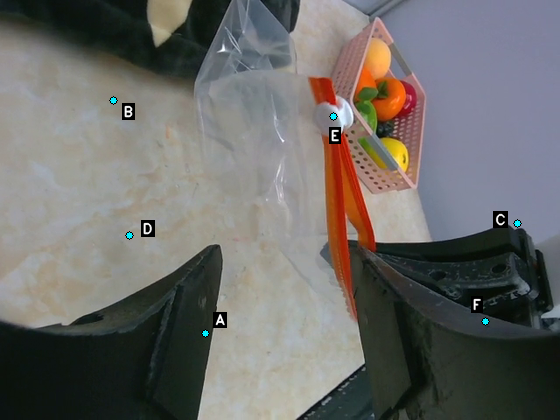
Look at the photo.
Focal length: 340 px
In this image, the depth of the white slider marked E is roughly 145 mm.
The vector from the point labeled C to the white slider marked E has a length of 758 mm.
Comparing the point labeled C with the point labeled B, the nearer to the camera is the point labeled B.
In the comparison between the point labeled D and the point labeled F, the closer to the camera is the point labeled F.
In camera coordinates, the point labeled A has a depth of 116 mm.
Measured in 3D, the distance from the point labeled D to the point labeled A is 233 mm.
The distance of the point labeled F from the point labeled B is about 363 mm.
